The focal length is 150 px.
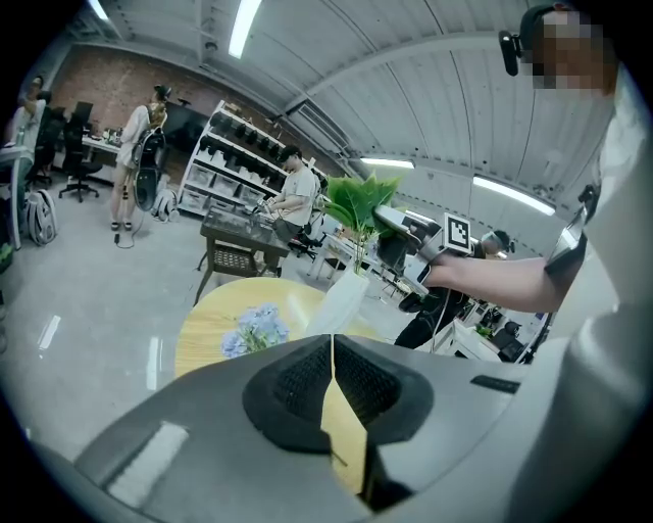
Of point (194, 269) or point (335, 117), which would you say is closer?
point (194, 269)

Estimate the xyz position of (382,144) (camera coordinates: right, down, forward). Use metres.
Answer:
(1.075, -2.338, 2.614)

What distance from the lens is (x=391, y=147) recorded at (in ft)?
8.40

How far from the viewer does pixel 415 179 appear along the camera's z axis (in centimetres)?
313.7

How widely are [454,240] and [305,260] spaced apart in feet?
10.12

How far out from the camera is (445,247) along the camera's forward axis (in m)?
0.23

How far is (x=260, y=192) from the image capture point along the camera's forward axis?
2556 millimetres

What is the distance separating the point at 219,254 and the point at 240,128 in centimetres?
227.1

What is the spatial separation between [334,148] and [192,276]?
3.71 metres

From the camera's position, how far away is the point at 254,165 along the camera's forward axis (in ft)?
7.71

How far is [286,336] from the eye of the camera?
0.826 feet

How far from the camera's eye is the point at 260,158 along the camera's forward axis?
2.32m

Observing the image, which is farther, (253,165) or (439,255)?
(253,165)

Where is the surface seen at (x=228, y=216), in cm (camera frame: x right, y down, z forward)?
(-87.0, -37.9, 117.0)

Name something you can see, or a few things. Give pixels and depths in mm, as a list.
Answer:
- vase (345,302): 265 mm

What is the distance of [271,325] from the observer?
24.1 cm

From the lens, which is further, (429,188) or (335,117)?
(429,188)

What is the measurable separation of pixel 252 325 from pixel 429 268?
12.41 inches
